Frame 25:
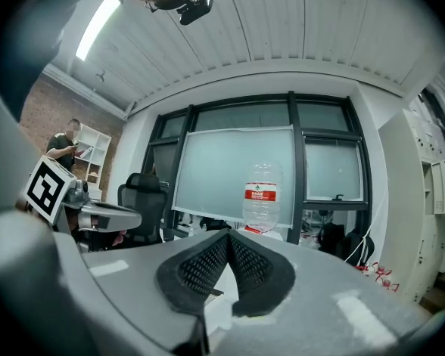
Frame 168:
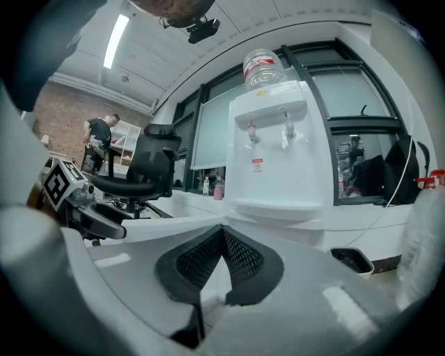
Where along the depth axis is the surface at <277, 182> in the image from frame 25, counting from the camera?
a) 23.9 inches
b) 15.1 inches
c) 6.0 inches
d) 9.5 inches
a) 23.9 inches
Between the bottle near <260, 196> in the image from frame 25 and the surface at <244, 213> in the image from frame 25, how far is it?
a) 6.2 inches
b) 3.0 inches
a) 6.2 inches
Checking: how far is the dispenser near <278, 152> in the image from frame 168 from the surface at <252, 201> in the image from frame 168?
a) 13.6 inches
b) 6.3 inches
b) 6.3 inches
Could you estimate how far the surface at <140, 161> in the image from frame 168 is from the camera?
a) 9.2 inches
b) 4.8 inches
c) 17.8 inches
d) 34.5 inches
d) 34.5 inches
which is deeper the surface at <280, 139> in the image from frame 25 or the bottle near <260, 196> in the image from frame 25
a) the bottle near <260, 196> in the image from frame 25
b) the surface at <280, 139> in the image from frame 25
b) the surface at <280, 139> in the image from frame 25
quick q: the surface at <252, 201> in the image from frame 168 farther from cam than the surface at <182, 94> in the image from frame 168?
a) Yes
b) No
b) No
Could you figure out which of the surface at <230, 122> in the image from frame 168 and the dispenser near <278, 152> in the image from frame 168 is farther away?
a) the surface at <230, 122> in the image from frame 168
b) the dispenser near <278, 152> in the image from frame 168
a) the surface at <230, 122> in the image from frame 168
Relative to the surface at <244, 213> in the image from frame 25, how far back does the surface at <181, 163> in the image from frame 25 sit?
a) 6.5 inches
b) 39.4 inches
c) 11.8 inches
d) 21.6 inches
b) 39.4 inches
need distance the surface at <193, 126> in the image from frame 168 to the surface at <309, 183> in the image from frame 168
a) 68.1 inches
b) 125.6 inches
a) 68.1 inches
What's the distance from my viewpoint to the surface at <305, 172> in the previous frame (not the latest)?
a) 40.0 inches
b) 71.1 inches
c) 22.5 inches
a) 40.0 inches
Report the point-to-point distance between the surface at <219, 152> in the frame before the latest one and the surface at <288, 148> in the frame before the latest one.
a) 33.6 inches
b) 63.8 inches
a) 33.6 inches
